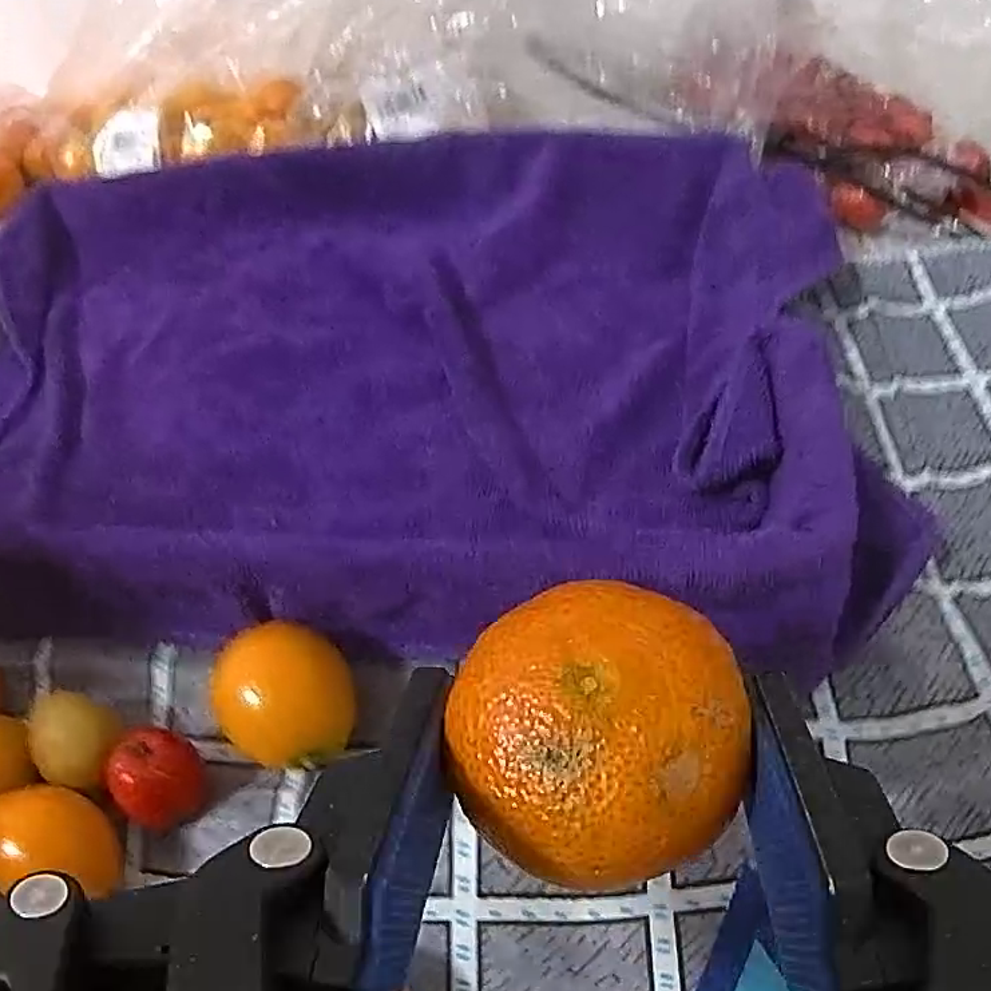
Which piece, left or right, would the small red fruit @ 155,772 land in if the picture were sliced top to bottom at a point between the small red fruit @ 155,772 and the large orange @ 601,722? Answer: left
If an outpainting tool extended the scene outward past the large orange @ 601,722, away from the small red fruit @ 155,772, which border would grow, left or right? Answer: right
